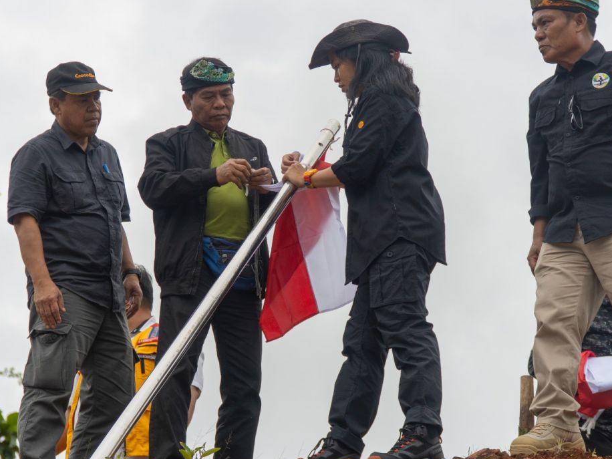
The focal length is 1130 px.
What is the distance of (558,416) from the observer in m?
5.68

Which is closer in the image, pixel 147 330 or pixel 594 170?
pixel 594 170

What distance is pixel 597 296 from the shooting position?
600cm

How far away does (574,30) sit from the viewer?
19.8ft

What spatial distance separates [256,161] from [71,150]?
3.67 feet

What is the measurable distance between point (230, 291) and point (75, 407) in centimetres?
142

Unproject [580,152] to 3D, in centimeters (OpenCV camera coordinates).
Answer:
(144, -40, 591)

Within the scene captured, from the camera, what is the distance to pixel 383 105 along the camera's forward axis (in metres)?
6.00

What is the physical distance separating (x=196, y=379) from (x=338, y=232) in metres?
1.27

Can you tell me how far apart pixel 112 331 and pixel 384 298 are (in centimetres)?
153

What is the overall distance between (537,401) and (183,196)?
87.1 inches

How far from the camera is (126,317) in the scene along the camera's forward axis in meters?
6.49

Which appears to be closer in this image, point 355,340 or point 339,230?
point 355,340

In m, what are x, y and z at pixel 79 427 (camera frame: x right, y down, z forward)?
(-1.24, 1.08, 6.19)

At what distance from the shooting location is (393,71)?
619cm

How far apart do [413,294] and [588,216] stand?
3.26ft

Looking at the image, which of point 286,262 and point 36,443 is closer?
point 36,443

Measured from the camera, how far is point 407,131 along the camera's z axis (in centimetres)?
607

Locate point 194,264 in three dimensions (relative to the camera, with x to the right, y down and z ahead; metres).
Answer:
(-0.62, 0.20, 6.27)

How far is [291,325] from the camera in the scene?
21.5 ft

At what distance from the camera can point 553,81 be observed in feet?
20.5
